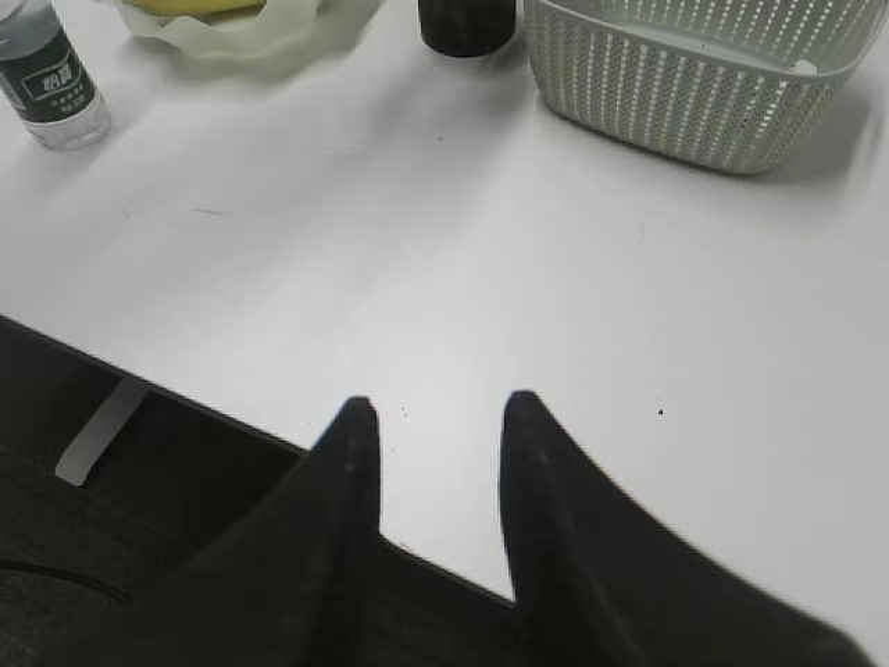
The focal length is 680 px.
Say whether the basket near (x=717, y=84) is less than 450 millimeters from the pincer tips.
Yes
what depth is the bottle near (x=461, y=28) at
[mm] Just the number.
506
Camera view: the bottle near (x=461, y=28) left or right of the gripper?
right
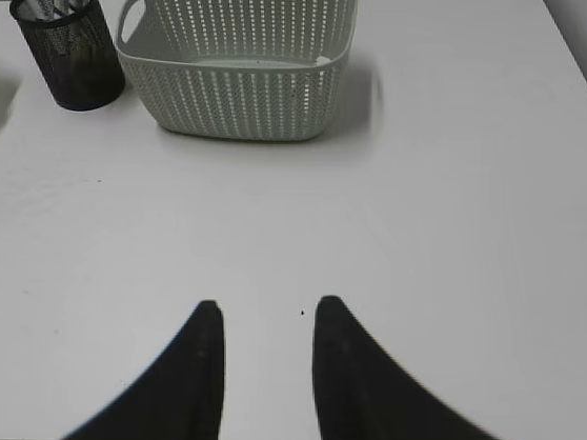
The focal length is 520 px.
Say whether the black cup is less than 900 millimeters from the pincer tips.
Yes
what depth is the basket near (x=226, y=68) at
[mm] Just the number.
405
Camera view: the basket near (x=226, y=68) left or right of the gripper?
left
